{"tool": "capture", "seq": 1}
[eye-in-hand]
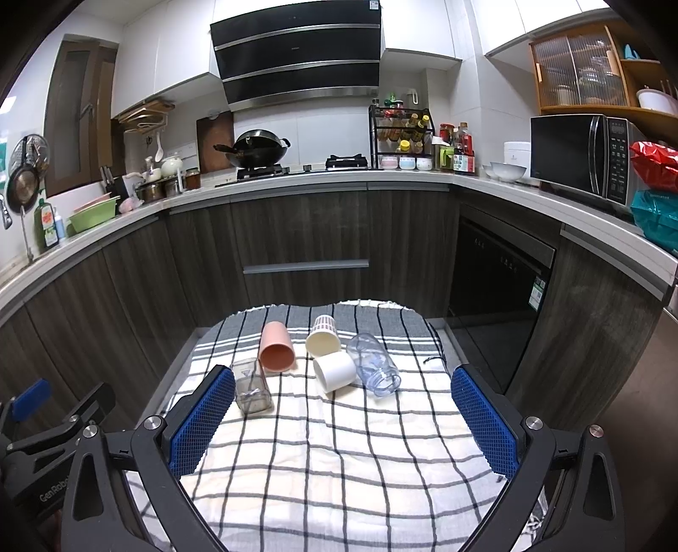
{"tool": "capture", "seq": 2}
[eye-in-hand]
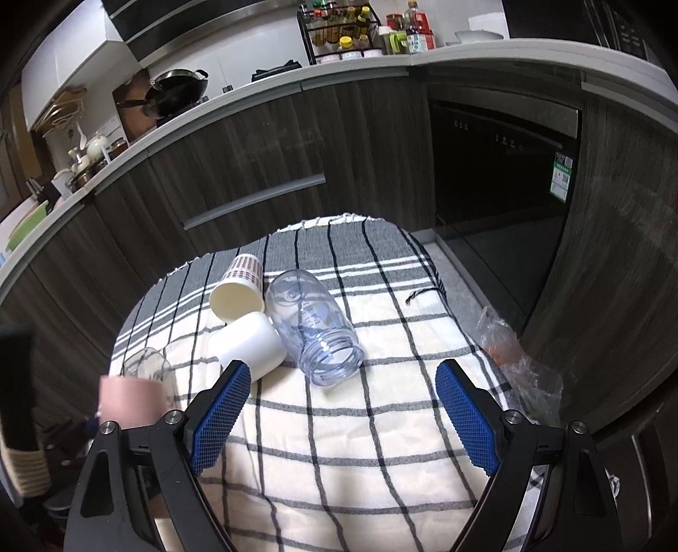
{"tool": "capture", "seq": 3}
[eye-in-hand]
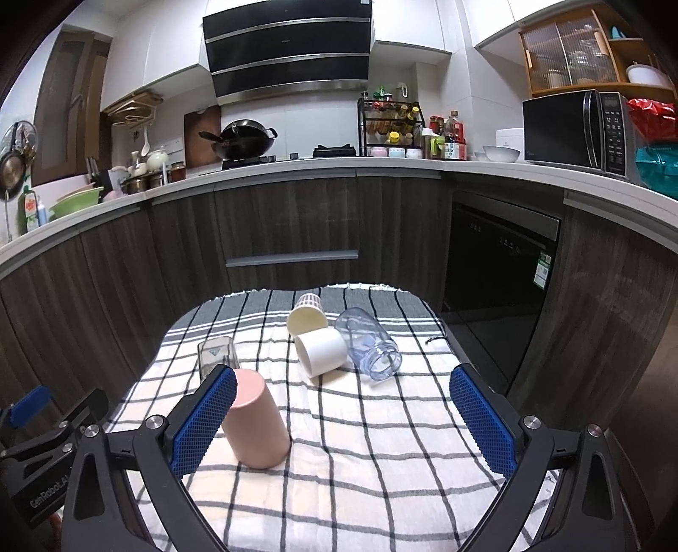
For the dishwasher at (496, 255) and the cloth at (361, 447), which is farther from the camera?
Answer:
The dishwasher
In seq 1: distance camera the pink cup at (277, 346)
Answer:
Approx. 52.0 centimeters
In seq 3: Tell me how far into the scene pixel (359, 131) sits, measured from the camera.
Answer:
Approx. 133.8 centimeters
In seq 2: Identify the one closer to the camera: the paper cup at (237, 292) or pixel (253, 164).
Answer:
The paper cup at (237, 292)
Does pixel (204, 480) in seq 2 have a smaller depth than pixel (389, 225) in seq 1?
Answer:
Yes
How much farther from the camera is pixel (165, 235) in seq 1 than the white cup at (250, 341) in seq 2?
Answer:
80.5 centimeters
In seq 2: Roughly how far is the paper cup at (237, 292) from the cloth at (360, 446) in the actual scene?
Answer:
Approx. 22.6 centimeters
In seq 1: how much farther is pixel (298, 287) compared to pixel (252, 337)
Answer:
Approx. 59.9 centimeters
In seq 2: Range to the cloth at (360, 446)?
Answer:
Approx. 20.4 centimeters
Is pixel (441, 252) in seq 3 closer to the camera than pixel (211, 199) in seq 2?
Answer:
No
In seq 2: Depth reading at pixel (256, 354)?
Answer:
Approx. 24.3 centimeters
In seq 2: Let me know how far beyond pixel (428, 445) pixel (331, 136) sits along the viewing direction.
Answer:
Approx. 58.0 centimeters
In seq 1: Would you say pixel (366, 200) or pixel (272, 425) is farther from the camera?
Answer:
Pixel (366, 200)
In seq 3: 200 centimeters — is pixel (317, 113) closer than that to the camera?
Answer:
Yes
